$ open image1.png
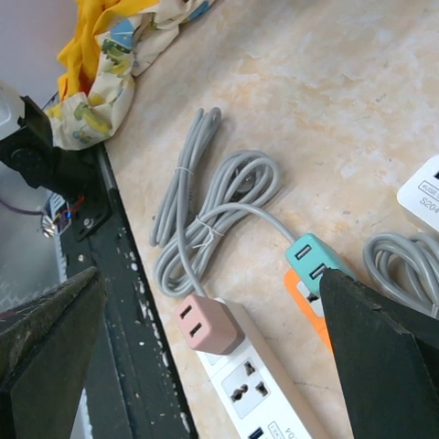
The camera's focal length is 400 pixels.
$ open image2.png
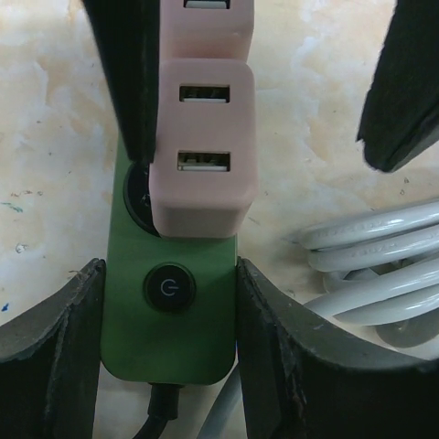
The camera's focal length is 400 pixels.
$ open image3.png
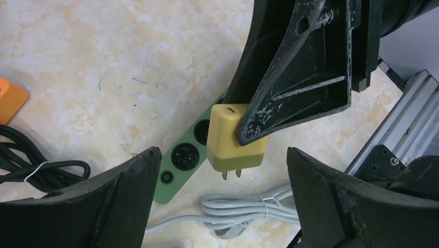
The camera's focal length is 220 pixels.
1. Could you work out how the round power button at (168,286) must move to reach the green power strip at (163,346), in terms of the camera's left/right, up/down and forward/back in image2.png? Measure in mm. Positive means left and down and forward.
+2, +19, -3
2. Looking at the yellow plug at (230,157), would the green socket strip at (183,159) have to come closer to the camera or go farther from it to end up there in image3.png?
closer
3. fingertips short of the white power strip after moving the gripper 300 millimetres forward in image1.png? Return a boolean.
false
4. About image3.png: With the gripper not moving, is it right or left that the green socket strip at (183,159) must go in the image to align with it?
right
